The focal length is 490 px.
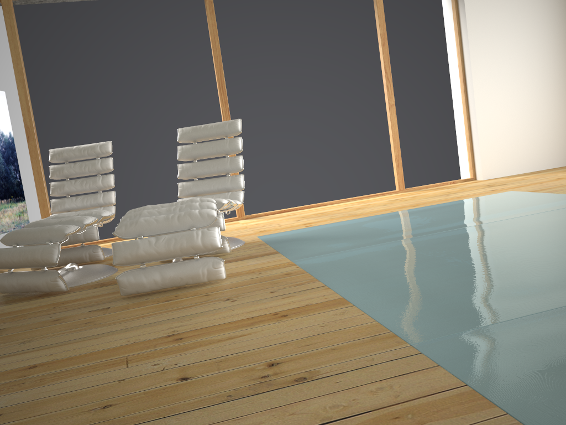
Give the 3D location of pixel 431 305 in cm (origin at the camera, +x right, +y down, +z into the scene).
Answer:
(56, 40, 184)

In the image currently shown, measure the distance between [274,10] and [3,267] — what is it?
3633 mm

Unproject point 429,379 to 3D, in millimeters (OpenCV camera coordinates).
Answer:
(384, 477, 1288)

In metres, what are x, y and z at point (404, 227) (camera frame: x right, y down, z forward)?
(0.86, 0.21, 3.46)

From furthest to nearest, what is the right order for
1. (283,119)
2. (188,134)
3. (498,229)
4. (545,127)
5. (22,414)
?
1. (545,127)
2. (283,119)
3. (188,134)
4. (498,229)
5. (22,414)

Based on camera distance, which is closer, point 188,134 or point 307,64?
point 188,134

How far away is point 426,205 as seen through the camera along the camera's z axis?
4.37 metres

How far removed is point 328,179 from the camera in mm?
5430

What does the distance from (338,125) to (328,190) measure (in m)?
0.73

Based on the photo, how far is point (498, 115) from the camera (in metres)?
5.73

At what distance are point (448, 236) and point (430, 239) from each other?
0.13m

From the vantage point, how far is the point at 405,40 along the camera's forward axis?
556 cm

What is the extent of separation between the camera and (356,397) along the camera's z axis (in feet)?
4.09

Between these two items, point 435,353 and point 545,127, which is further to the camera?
point 545,127

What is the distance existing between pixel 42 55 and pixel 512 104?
5115mm

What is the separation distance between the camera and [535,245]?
97.3 inches

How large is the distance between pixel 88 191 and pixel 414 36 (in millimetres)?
3882

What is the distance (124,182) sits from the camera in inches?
194

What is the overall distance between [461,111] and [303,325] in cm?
469

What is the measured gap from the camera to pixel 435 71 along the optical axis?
5.67 metres

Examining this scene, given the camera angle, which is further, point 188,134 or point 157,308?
point 188,134

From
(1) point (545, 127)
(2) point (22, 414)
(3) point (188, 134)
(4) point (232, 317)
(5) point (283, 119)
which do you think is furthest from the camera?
(1) point (545, 127)

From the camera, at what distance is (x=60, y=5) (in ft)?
15.4
